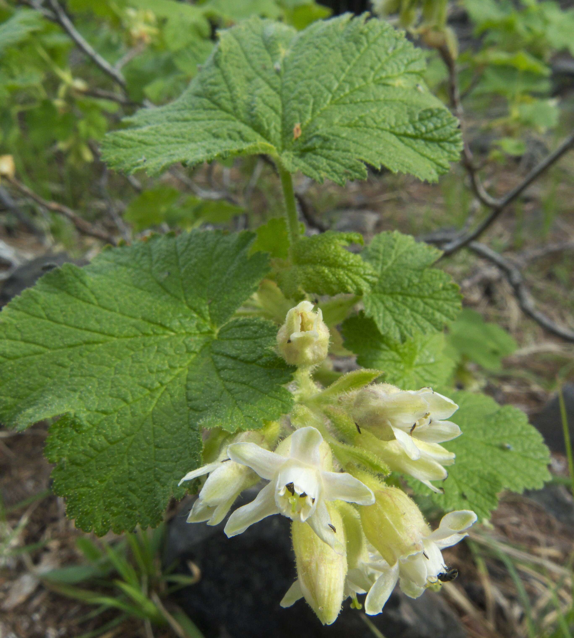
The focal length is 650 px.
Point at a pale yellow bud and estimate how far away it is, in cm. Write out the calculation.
Location: (321, 568)
Opposite edges: (327, 504), (327, 623)
Apparent size = 623 − 504 = 119 px
Real size ≈ 1.4 cm
Depth = focal length × real size ÷ apparent size = 650 × 1.4 ÷ 119 = 7.6 cm
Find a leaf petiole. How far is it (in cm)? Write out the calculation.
Location: (289, 204)
Opposite edges: (279, 163), (295, 242)
Apparent size = √((295 − 279)² + (242 − 163)²) = 81 px
Real size ≈ 1.2 cm
Depth = focal length × real size ÷ apparent size = 650 × 1.2 ÷ 81 = 9.6 cm
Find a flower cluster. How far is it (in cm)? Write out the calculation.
Location: (339, 485)
Opposite edges: (278, 334), (413, 597)
Apparent size = √((413 − 278)² + (597 − 334)²) = 296 px
Real size ≈ 3.6 cm
Depth = focal length × real size ÷ apparent size = 650 × 3.6 ÷ 296 = 7.9 cm
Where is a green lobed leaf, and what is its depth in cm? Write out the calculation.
Location: (300, 103)
Opposite edges: (108, 136), (435, 98)
Apparent size = √((435 − 108)² + (136 − 98)²) = 329 px
Real size ≈ 4.9 cm
Depth = focal length × real size ÷ apparent size = 650 × 4.9 ÷ 329 = 9.7 cm
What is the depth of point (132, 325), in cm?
9.0
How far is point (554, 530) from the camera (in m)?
0.17
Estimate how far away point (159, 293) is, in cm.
9.4
